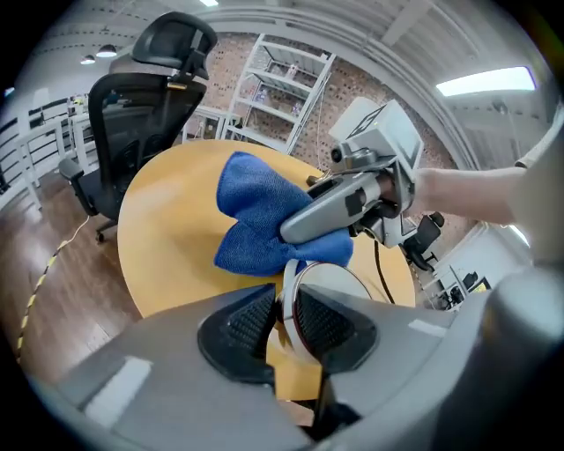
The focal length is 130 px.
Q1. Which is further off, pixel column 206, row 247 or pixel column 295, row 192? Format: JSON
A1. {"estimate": "pixel column 206, row 247"}

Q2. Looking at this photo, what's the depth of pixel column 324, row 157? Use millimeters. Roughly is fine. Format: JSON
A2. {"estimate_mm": 2117}

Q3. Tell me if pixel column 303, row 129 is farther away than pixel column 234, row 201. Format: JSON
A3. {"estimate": true}

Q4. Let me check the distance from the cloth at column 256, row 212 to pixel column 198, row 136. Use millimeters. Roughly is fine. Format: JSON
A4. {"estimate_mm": 3170}

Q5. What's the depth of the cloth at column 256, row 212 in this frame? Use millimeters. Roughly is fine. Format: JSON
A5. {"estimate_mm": 124}

